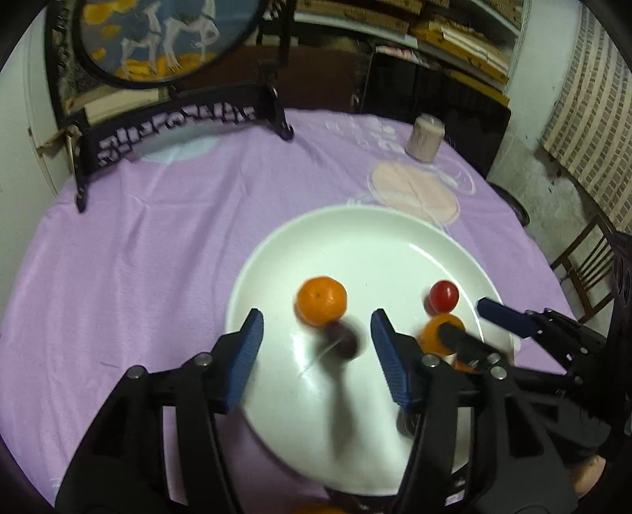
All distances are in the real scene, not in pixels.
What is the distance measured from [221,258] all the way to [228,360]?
14.6cm

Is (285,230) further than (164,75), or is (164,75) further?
(164,75)

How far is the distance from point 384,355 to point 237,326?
0.321 feet

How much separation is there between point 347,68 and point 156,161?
3.073 ft

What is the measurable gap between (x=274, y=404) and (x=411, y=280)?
170 millimetres

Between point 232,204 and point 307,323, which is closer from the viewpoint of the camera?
point 307,323

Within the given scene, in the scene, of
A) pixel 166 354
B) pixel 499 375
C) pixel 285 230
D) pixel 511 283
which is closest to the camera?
pixel 499 375

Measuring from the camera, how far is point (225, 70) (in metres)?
0.758

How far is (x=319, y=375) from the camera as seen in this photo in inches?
6.33

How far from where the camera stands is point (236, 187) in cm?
28.3

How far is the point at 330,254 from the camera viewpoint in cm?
22.7

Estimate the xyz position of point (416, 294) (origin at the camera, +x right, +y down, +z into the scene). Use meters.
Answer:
(0.097, 0.042, 0.219)

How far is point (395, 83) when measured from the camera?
0.850 metres

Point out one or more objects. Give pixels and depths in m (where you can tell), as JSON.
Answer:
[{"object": "chair", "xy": [589, 272]}, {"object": "red tomato", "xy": [443, 297], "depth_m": 0.193}, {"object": "blurred dark plum", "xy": [342, 340], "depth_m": 0.182}, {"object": "black carved stand", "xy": [178, 118], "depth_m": 0.312}, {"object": "white plate", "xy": [356, 233], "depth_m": 0.241}, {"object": "pale cup", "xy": [425, 138], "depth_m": 0.397}]

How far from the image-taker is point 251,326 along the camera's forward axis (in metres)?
0.104

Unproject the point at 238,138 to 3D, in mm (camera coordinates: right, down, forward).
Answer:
(-137, -201, 384)

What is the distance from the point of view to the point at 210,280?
19.4 centimetres

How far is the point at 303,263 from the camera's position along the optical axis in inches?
8.33
